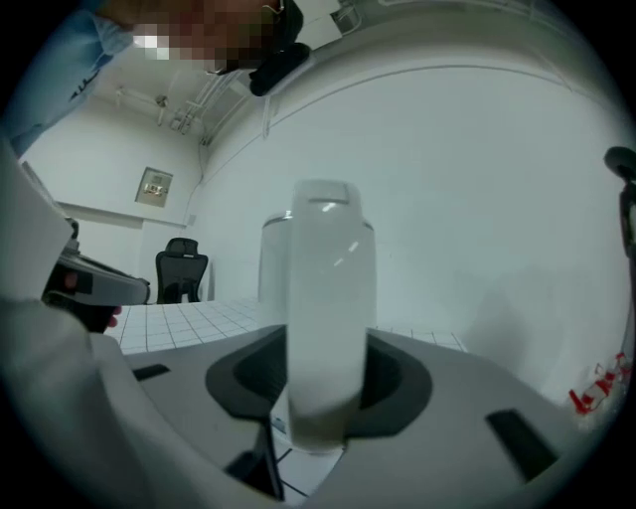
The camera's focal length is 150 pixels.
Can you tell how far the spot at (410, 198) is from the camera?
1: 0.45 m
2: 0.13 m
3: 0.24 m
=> 1
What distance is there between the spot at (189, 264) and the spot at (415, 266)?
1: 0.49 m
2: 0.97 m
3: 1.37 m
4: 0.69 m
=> 3
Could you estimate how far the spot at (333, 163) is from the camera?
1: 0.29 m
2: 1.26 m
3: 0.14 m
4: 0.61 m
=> 4
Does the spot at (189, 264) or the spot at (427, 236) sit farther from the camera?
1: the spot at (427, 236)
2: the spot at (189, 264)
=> 2
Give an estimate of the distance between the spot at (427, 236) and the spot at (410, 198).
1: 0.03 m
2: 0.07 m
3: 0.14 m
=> 3
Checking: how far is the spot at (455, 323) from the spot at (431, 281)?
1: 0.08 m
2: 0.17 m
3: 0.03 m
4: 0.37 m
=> 2
